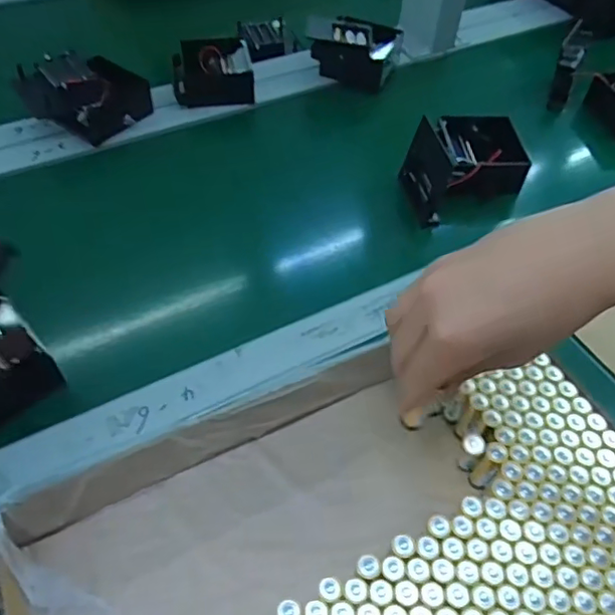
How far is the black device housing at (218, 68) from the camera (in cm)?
69.6
